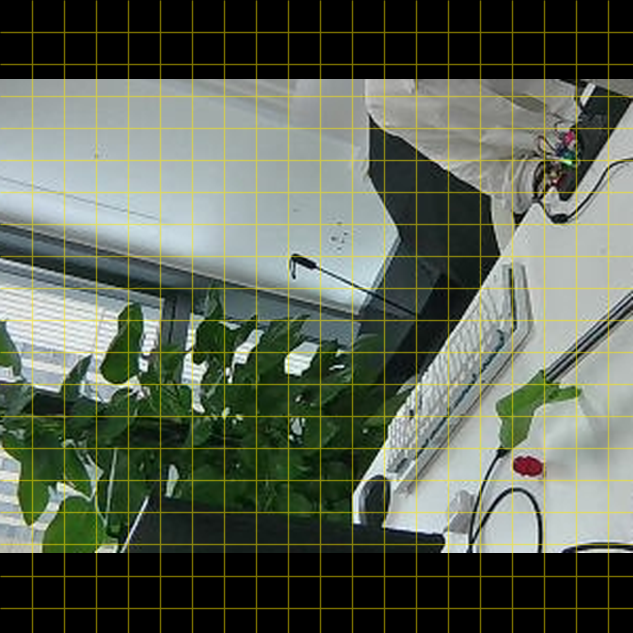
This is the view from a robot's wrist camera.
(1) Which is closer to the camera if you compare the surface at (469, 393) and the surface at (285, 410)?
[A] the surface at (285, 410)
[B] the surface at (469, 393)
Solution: B
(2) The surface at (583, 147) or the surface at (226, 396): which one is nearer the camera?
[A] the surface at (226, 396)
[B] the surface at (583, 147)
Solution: B
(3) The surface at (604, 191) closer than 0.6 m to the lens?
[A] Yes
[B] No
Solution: B
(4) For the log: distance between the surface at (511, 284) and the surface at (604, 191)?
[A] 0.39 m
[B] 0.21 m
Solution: B
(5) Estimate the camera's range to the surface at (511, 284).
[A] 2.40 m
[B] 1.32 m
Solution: B
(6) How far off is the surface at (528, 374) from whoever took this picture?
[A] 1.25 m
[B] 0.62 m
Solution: A
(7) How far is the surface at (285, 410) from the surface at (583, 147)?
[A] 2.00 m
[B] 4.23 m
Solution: A
